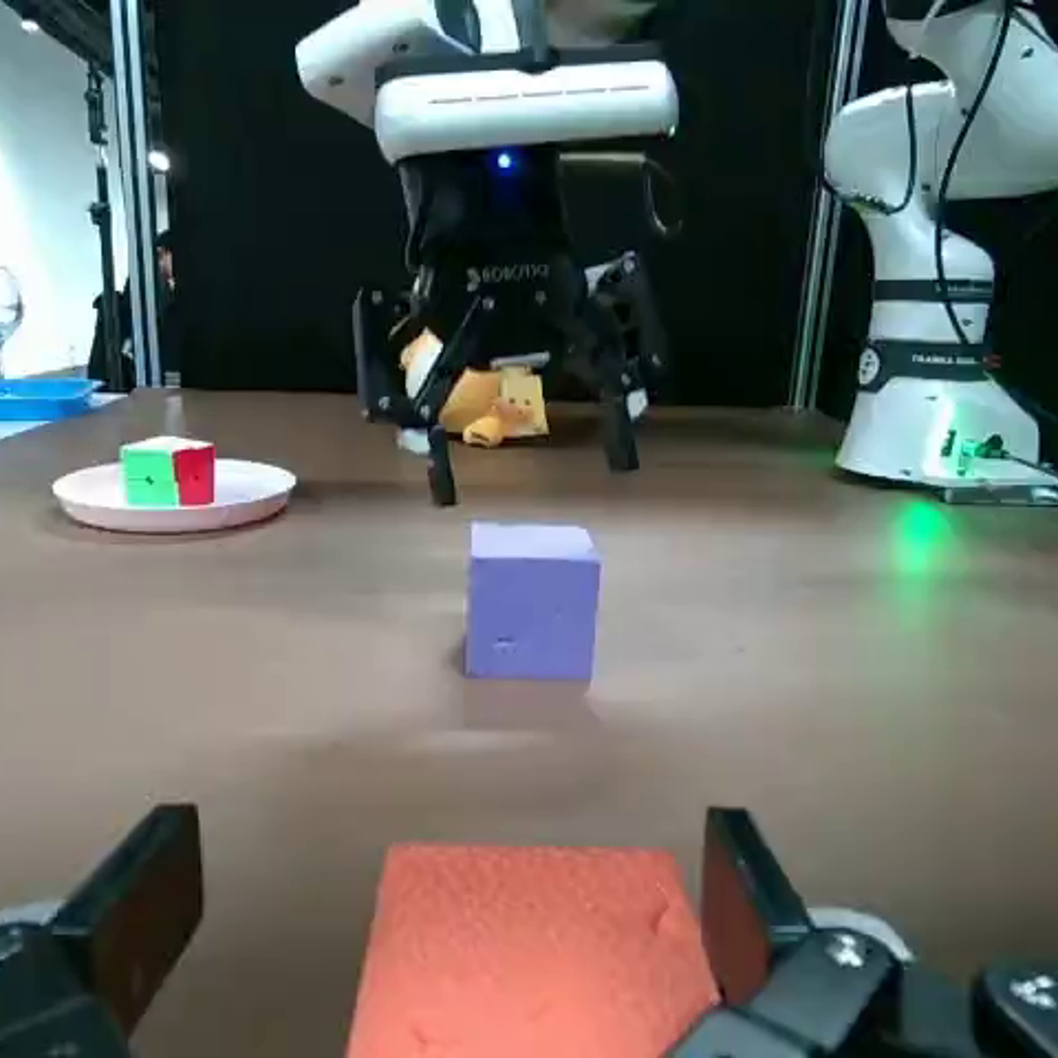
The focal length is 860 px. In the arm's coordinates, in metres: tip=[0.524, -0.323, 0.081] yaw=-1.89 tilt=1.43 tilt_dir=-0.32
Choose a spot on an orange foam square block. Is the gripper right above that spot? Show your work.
Orange foam square block: pixel (532, 955)
Going straight down, the gripper lands at: (456, 909)
Error right in the picture ≈ 0.014 m
Error up in the picture ≈ -0.011 m
Picture right, in the arm's axes = (cos(yaw), sin(yaw)) = (cos(-1.89), sin(-1.89)) = (-0.314, -0.949)
Picture up, in the arm's axes = (-sin(yaw), cos(yaw)) = (0.949, -0.314)
Move = error right × picture right + error up × picture up = 0.014 × (-0.314, -0.949) + (-0.011) × (0.949, -0.314) = (-0.015, -0.010) m
Goal = tip + move = (0.524, -0.323) + (-0.015, -0.010) = (0.509, -0.333) m
Distance to move = √((-0.015)² + (-0.010)²) = 0.018 m
Lined up (within 0.02 m)? 0.018 < 0.02, so yes
